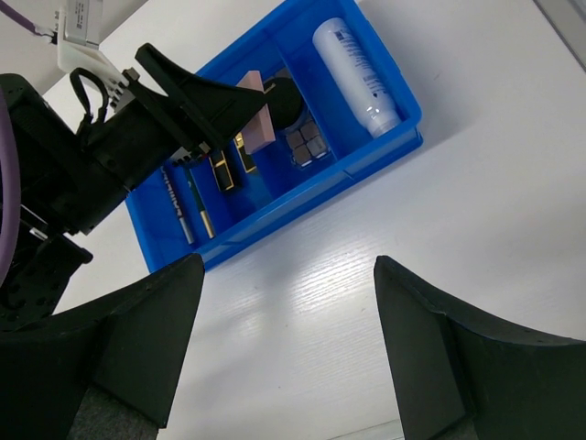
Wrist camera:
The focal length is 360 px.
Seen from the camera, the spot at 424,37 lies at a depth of 40.5 cm.
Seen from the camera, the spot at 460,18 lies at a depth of 39.2 cm.
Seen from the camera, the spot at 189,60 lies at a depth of 53.6 cm.
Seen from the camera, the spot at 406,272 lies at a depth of 12.2 cm.
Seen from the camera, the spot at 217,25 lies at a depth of 52.0 cm.
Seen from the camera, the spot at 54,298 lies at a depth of 26.4 cm.
